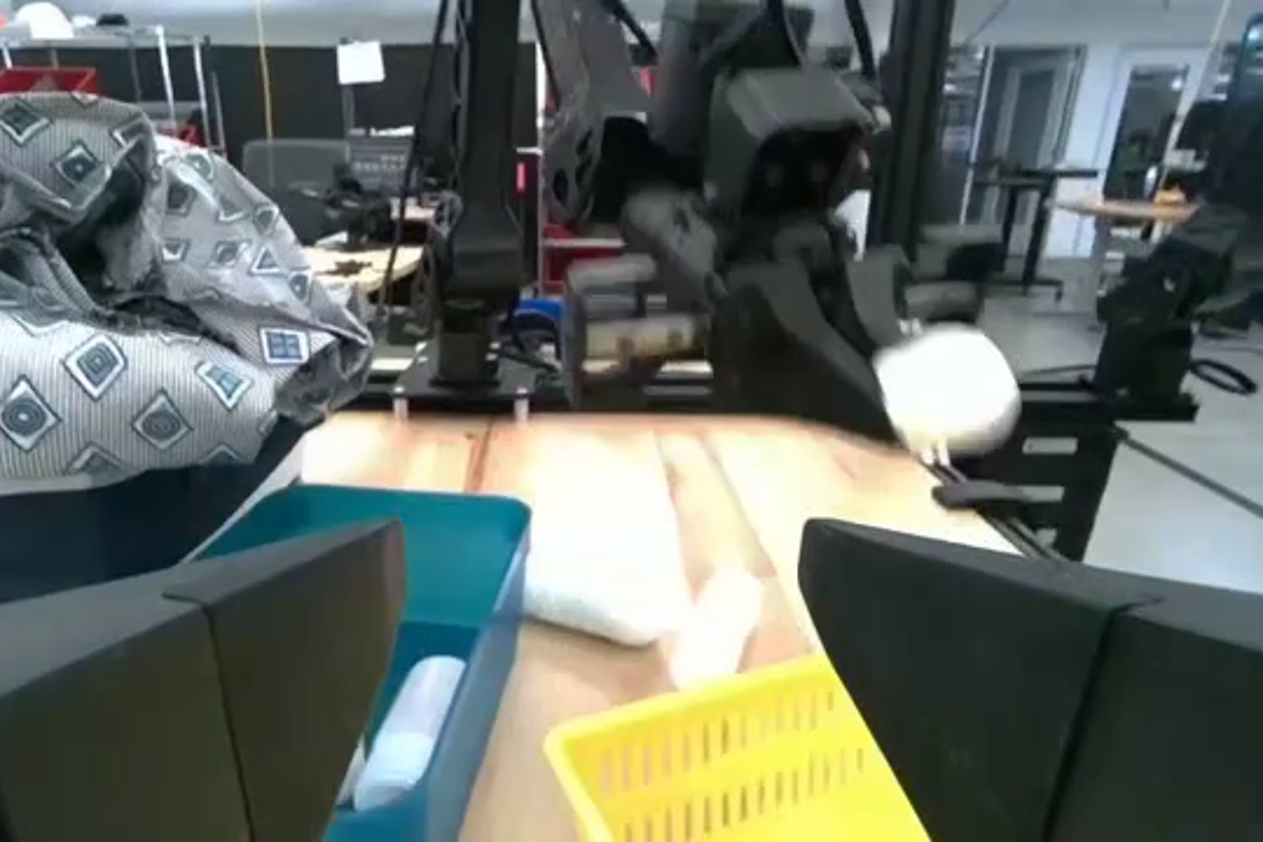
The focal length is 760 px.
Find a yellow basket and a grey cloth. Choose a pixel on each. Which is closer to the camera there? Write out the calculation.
Yellow basket: pixel (740, 758), depth ≈ 24.3 cm
Grey cloth: pixel (64, 316), depth ≈ 27.0 cm
Comparison: 24.3 < 27.0
Closer: yellow basket
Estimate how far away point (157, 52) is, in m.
4.23
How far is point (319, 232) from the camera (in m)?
2.65
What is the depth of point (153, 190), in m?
0.29
